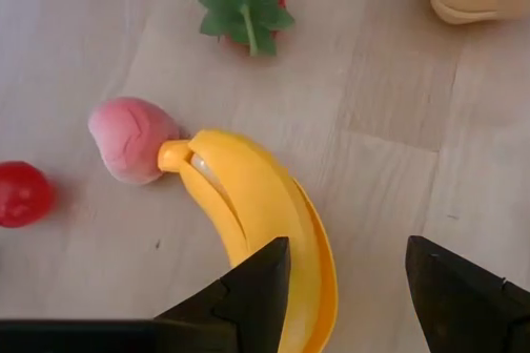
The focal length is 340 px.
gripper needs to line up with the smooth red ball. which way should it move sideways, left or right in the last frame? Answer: left
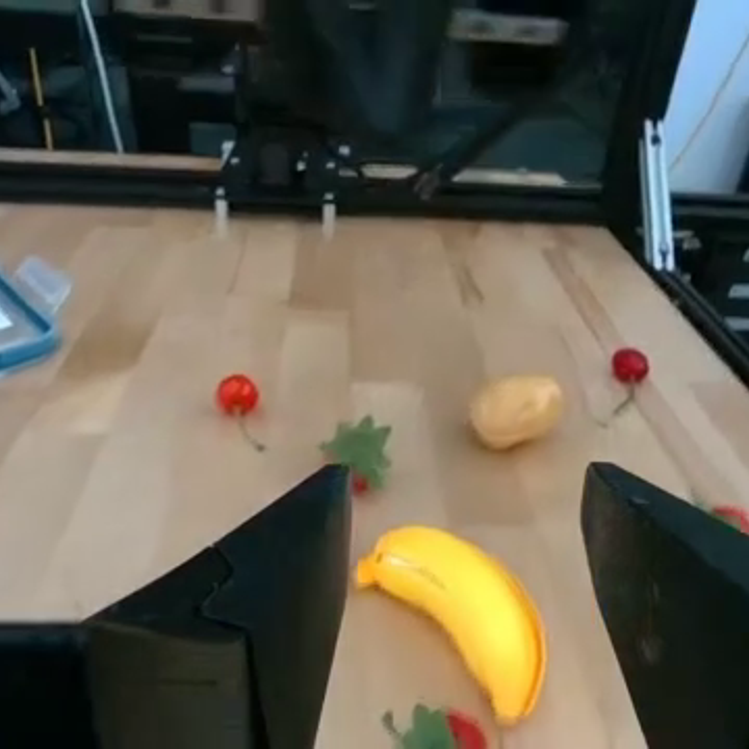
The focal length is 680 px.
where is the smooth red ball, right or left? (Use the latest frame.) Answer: right
